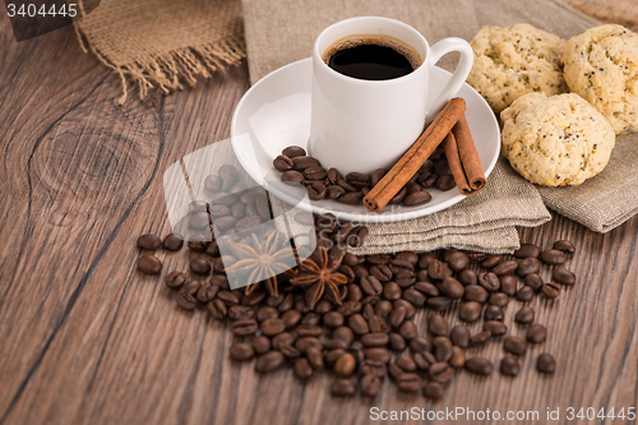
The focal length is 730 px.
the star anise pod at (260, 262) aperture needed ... 3.1 cm.
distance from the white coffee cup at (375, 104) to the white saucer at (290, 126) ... 7.2 cm.
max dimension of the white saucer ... 14.0 cm.
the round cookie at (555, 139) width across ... 5.5 cm.
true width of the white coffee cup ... 8.6 cm.
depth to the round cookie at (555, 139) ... 35.9 cm.
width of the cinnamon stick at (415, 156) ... 1.0 cm.
